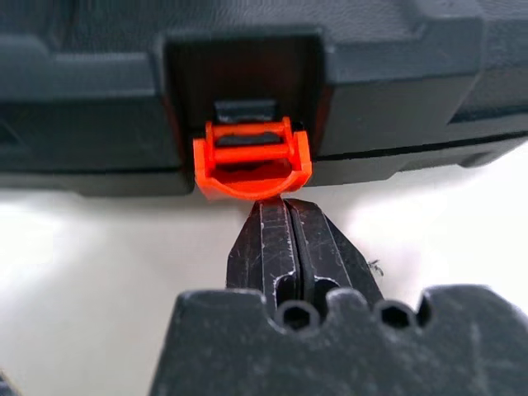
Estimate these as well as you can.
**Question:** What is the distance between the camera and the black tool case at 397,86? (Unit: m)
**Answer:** 0.065 m.

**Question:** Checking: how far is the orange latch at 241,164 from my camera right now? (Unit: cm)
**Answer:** 7.9 cm.

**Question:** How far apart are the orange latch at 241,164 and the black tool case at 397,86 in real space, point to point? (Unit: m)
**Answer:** 0.038 m.

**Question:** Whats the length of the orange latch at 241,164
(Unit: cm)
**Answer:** 2.5 cm.

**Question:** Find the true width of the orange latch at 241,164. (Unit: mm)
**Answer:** 18 mm.

